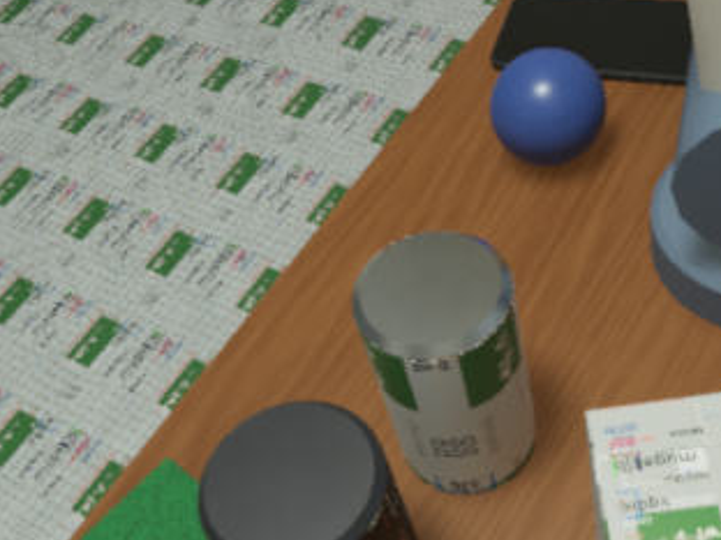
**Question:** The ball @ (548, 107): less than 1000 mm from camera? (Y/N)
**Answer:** Y

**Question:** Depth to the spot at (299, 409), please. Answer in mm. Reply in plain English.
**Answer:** Estimated at 425 mm.

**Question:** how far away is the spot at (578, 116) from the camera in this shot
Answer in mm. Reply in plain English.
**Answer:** 584 mm.

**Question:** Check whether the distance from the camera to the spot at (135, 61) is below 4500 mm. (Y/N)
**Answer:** Y

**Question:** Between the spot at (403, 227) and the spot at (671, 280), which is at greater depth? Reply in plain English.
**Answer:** I'd go with the spot at (403, 227).

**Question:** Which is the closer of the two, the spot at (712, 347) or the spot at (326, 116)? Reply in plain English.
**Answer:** The spot at (712, 347) sits closer.

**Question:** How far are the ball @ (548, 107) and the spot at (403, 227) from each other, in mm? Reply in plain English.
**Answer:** Around 107 mm, point to point.

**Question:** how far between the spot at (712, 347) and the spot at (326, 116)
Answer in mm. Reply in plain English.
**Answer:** 1213 mm

